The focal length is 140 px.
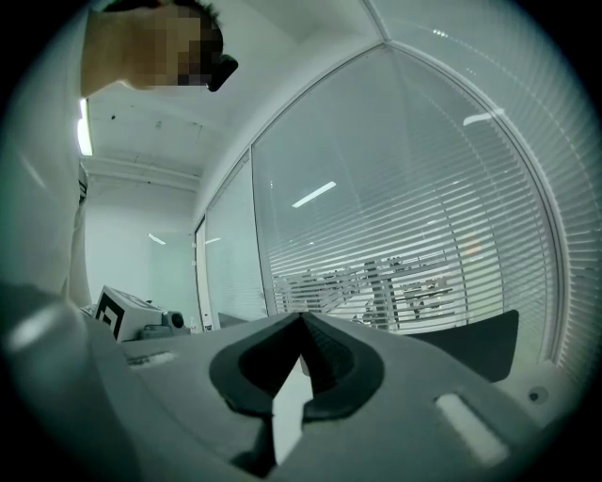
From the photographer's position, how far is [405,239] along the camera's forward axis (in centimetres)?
37.0

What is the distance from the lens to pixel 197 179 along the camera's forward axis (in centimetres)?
223.1

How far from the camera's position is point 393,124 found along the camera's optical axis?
1.265 ft

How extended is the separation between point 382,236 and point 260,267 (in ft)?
2.12

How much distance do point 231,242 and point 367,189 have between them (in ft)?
3.34

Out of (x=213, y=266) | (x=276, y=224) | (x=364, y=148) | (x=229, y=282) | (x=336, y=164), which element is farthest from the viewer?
(x=213, y=266)

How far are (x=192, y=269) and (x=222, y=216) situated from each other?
5.042ft

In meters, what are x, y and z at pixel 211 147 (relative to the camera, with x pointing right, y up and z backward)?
(-1.505, 1.526, -1.867)

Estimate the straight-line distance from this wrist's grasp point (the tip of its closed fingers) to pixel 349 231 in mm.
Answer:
429

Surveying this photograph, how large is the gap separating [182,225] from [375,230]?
2.91 meters

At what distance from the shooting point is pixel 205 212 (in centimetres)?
164.5

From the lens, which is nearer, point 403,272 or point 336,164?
point 403,272

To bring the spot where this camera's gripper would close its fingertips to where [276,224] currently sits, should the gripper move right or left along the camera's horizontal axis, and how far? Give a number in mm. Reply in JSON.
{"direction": "left", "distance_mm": 132}

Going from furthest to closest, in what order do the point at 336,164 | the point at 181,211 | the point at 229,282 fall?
the point at 181,211 → the point at 229,282 → the point at 336,164

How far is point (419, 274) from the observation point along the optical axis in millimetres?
337

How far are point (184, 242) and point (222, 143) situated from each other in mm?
1733

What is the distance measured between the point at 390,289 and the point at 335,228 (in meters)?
0.28

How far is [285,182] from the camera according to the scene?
724 millimetres

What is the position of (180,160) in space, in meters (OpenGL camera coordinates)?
(-2.132, 1.383, -1.833)

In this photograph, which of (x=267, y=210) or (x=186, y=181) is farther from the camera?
(x=186, y=181)

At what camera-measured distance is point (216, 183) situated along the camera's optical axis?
147.2 centimetres

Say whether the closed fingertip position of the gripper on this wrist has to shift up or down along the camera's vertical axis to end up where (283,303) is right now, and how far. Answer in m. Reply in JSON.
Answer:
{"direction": "down", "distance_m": 0.262}

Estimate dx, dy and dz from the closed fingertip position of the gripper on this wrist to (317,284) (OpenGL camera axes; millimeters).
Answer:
(68, -128, -447)

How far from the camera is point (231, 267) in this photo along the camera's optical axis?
3.426 feet

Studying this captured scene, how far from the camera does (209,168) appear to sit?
6.029ft

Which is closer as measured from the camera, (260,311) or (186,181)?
(260,311)

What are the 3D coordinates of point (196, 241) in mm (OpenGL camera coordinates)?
(-1852, -31, -2145)
